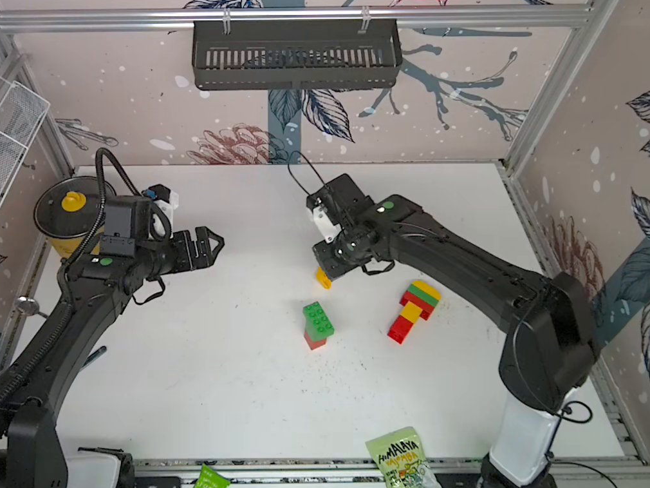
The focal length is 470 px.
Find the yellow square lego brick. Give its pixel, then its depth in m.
(410, 311), 0.948 m
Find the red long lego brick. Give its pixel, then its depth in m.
(426, 309), 0.939 m
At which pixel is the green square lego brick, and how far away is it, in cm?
(316, 332), 84.7 cm
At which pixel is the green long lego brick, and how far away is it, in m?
(430, 300), 0.955 m
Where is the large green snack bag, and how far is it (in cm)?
(399, 456), 78.3 cm
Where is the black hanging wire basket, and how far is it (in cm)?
(273, 53), 108.0 cm
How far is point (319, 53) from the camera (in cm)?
108.1
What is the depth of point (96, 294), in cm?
55.6
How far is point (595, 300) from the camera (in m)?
0.964
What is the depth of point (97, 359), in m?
0.905
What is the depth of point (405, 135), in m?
1.208
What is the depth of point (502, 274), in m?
0.525
